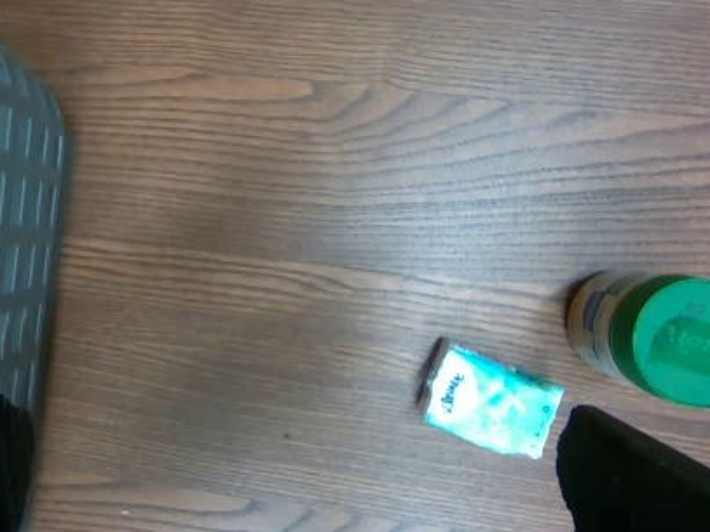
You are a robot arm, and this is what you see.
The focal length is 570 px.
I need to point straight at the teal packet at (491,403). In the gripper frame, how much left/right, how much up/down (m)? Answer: 0.122 m right, then 0.174 m down
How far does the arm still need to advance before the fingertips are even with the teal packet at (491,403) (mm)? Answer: approximately 191 mm
